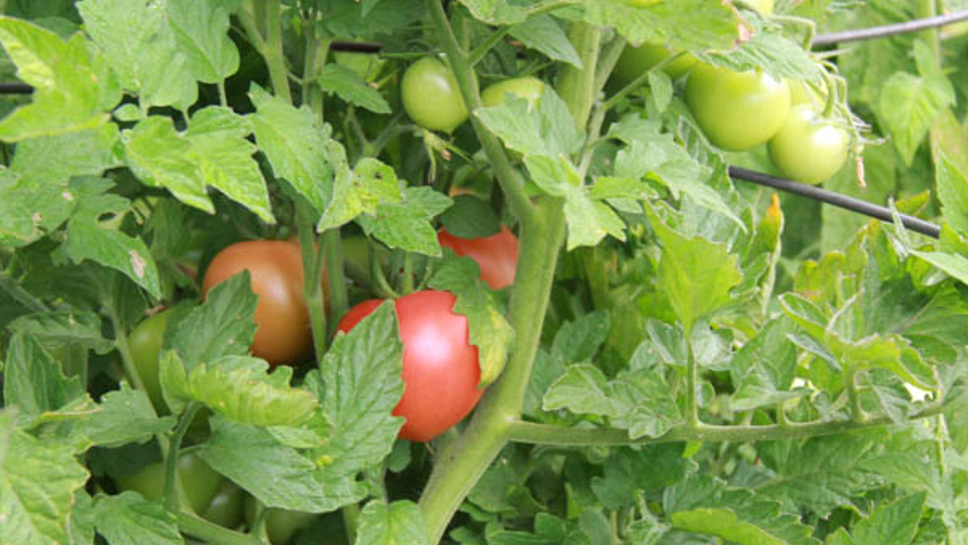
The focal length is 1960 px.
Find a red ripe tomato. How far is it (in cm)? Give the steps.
Pixel: (430, 361)
Endpoints: (413, 294), (446, 428)
Size in pixels = sqrt((446 - 413)^2 + (428 - 294)^2) = 138 px
Actual size: about 7.0 cm
Distance = focal length * actual size / size in pixels = 1960 * 7.0 / 138 = 99.4 cm
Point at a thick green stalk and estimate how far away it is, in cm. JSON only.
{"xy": [487, 418], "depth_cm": 103.3}
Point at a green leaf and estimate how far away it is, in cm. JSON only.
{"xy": [132, 28], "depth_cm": 86.4}
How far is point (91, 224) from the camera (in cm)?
90.6
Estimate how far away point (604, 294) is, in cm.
114.8
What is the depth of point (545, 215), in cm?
100.6
